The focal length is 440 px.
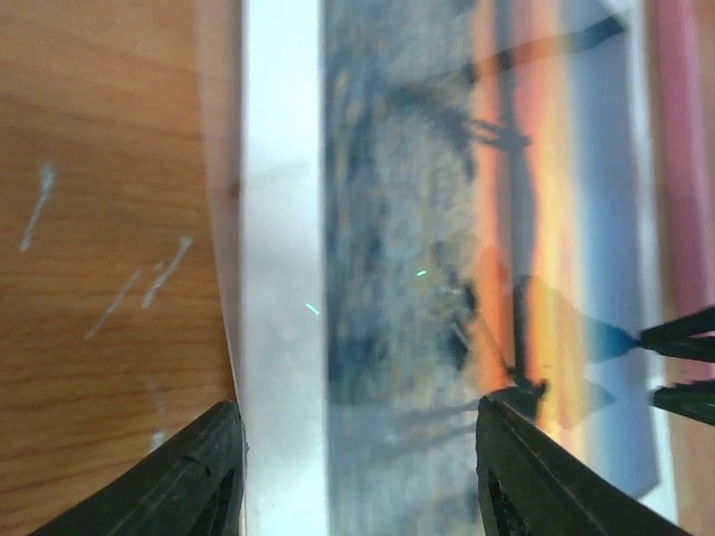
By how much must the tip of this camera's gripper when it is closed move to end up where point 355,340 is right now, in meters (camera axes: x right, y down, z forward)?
(-0.001, -0.013, 0.043)

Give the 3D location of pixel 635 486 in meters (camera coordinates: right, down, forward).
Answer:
(0.165, 0.128, 0.254)

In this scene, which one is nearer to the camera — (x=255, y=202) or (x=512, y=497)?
(x=512, y=497)

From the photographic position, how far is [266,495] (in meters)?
0.117

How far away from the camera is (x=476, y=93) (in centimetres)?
18.9

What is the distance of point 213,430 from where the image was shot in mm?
77

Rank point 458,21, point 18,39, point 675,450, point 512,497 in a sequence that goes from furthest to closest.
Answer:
point 675,450, point 458,21, point 18,39, point 512,497

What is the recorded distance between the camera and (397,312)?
150 mm

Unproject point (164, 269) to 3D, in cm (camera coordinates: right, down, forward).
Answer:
(-4.7, 0.0, 10.8)

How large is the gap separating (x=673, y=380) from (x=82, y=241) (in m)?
0.372

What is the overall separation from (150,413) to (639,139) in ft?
1.145

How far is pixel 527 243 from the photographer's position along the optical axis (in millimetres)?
205

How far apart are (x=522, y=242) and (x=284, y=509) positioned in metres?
0.150

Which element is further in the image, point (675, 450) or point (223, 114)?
point (675, 450)

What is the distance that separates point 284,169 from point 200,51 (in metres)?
0.038

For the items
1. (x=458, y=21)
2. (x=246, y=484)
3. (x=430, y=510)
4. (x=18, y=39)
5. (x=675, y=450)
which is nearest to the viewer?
(x=18, y=39)

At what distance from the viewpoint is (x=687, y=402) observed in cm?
23.7

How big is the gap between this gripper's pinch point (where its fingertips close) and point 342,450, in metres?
0.043

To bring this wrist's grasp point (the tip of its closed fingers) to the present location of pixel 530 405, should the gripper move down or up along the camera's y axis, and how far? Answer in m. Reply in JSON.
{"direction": "down", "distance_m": 0.027}

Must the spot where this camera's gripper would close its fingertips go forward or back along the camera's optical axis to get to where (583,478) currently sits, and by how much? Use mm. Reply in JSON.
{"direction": "back", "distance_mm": 35}

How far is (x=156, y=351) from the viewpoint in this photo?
106 mm

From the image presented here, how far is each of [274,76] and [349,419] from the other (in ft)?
0.348

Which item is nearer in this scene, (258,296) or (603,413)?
(258,296)

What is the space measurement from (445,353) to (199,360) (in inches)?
3.56

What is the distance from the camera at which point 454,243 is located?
17.1 centimetres

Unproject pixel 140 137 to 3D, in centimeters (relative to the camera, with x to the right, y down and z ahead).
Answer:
(-5.3, -3.2, 10.7)

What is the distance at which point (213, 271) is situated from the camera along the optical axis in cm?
11.6
